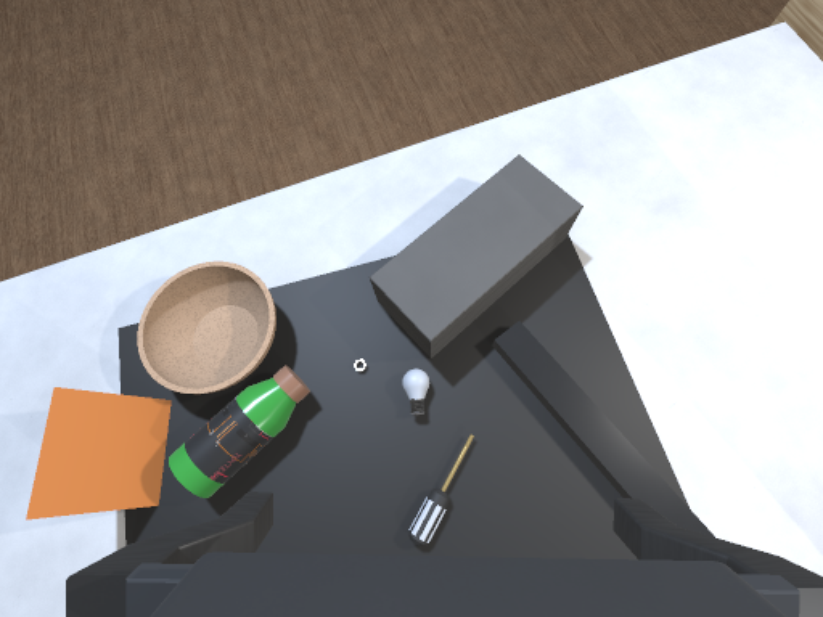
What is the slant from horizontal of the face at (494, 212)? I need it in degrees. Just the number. 0
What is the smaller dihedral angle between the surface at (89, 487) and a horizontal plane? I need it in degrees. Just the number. 67
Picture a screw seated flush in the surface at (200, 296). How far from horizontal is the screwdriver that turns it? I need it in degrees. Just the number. 40
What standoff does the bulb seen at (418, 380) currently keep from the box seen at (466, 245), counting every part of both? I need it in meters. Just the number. 0.015
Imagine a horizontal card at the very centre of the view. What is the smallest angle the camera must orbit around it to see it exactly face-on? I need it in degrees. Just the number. 20
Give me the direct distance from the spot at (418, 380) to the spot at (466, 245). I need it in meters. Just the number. 0.116
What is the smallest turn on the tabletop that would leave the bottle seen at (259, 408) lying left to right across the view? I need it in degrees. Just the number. 44
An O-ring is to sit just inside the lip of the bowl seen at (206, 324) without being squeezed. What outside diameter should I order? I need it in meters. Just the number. 0.106
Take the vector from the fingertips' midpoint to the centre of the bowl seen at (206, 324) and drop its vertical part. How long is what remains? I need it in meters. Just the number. 0.227
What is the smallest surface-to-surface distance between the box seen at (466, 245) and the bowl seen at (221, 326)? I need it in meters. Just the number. 0.083
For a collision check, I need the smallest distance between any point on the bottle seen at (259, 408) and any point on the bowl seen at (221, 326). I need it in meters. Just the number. 0.007
